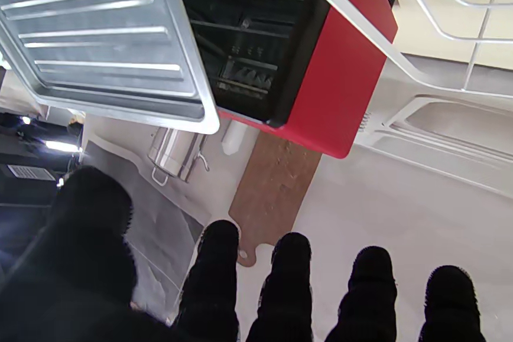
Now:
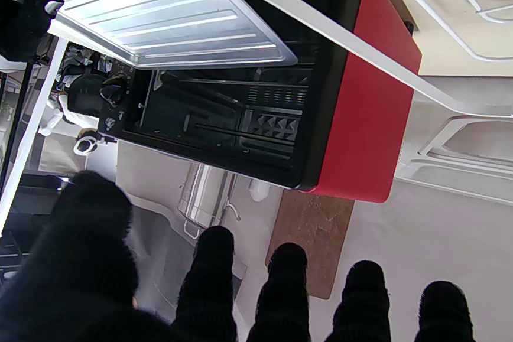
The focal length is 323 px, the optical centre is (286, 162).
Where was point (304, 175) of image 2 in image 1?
[274, 112]
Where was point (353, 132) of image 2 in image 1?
[324, 84]
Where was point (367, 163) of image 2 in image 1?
[333, 117]
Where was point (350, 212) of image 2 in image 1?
[313, 172]
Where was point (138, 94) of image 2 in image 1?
hidden
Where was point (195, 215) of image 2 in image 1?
[165, 163]
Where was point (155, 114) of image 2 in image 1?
hidden
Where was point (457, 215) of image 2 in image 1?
[408, 183]
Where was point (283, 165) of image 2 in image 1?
[258, 102]
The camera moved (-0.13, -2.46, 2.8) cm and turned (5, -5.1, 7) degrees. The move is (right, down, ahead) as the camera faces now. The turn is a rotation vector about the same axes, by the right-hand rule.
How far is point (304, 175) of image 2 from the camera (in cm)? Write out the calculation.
Same point in image 1: (274, 112)
Lens distortion: small
Without the rotation = (274, 112) rotated by (-5, 5.1, -7) degrees = (298, 141)
Disparity in y = 141 − 175 = -34 px
Pixels from centre = 141 − 162 = -21 px
Depth = (focal length × move down − pixels from centre × move ahead) ÷ disparity = (323 × (-2.46) − (-21) × 2.8) ÷ (-34) = (-794.58 − (-58.8)) ÷ (-34) = -735.78 ÷ (-34) = 21.6 cm
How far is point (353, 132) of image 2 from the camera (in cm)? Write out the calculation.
Same point in image 1: (324, 84)
Lens distortion: small
Without the rotation = (324, 84) rotated by (-5, 5.1, -7) degrees = (344, 107)
Disparity in y = 107 − 132 = -25 px
Pixels from centre = 107 − 162 = -55 px
Depth = (focal length × move down − pixels from centre × move ahead) ÷ disparity = (323 × (-2.46) − (-55) × 2.8) ÷ (-25) = (-794.58 − (-154)) ÷ (-25) = -640.58 ÷ (-25) = 25.6 cm
